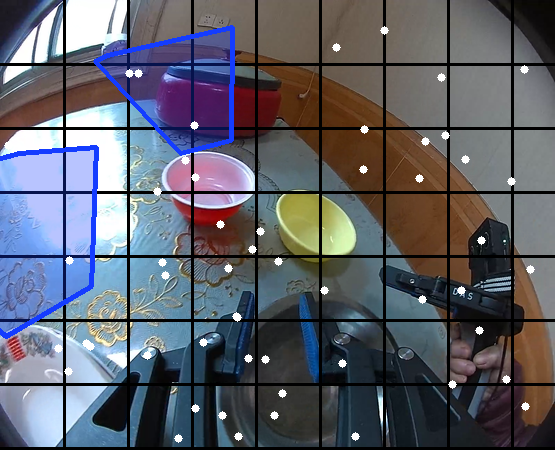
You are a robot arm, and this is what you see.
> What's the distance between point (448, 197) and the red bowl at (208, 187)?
1005mm
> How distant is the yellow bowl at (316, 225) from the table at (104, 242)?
304mm
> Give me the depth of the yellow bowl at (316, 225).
328mm
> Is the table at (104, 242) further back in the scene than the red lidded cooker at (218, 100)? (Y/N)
N
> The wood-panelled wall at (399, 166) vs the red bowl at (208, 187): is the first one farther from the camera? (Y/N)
Y
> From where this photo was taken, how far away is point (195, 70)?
308mm
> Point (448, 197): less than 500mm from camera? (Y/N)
N
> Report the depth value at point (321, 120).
1256mm
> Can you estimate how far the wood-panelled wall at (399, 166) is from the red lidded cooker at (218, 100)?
945mm
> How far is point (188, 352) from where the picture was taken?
66mm
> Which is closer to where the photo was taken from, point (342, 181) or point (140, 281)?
point (140, 281)
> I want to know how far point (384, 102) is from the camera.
869mm
